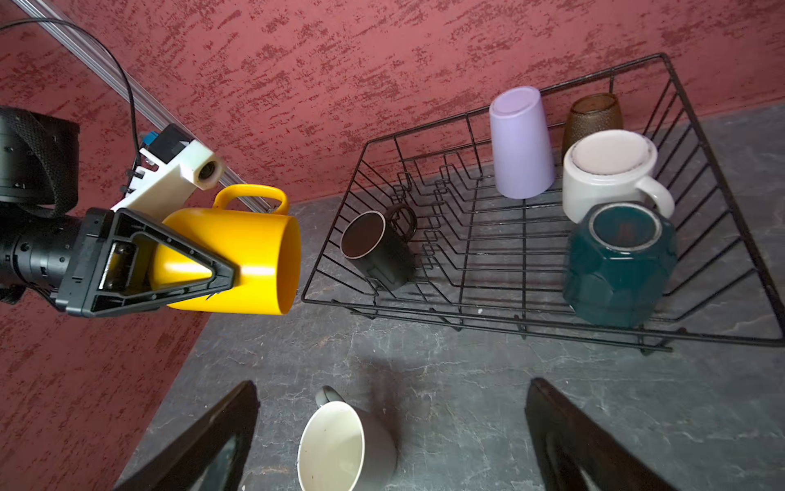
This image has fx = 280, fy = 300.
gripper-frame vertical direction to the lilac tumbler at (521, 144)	Up
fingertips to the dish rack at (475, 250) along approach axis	32 centimeters
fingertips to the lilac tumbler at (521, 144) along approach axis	31 centimeters
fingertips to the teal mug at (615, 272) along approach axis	13 centimeters
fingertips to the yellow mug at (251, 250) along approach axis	12 centimeters
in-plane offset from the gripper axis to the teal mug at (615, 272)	Right 19 centimeters; down 4 centimeters
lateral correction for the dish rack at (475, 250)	Right
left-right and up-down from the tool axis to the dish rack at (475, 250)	Right 15 centimeters; down 13 centimeters
